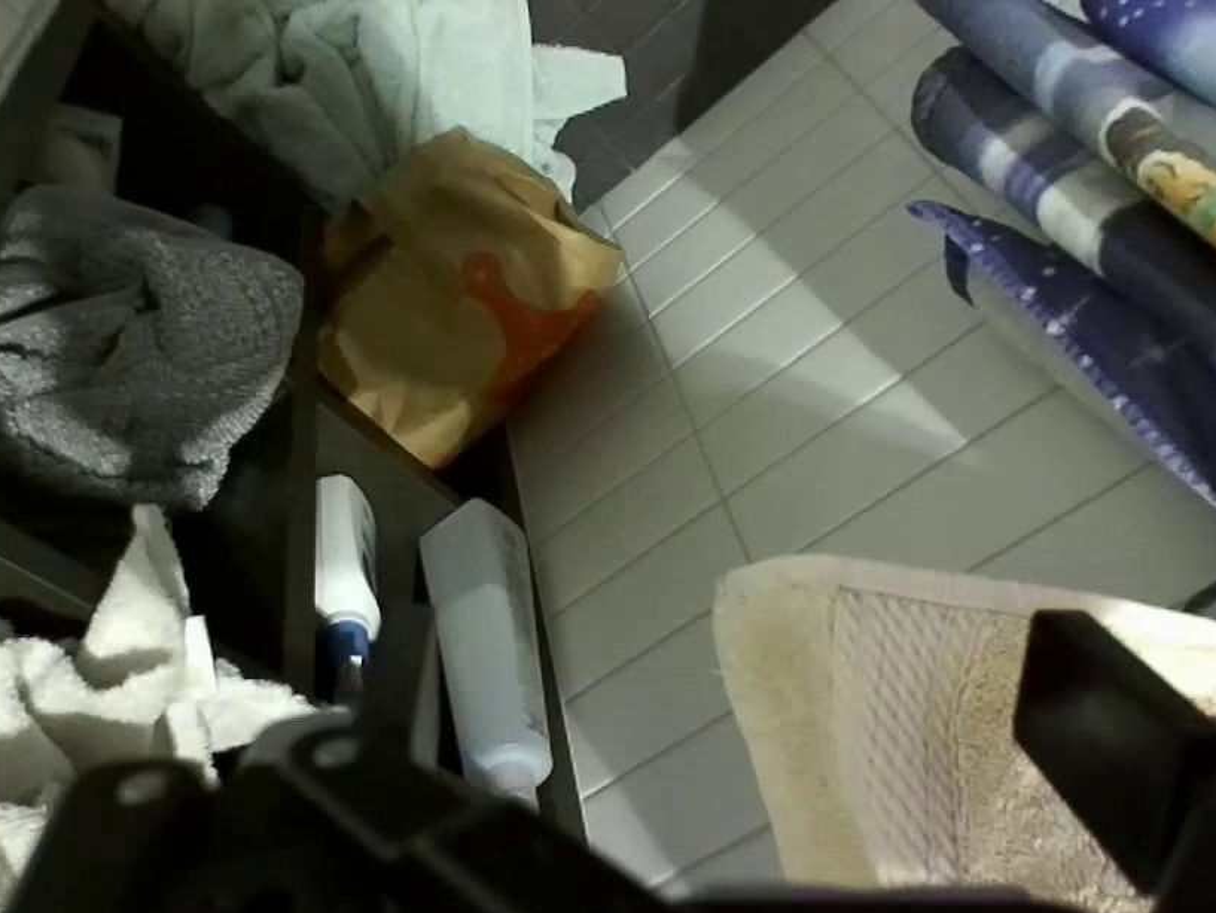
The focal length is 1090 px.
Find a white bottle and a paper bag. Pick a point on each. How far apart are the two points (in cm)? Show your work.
White bottle: pixel (474, 548), depth ~ 72.9 cm
Paper bag: pixel (466, 265), depth ~ 74.1 cm
Offset in the image plane ~ 19.2 cm
Depth offset = 74.1 - 72.9 = 1.2 cm
Straight-line distance = sqrt(offset in the image plane**2 + depth offset**2) = sqrt(19.2**2 + 1.2**2) = 19.2 cm
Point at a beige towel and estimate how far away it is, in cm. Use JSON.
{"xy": [869, 650], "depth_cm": 25.2}
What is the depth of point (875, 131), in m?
0.80
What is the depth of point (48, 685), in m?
0.39
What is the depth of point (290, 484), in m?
0.60
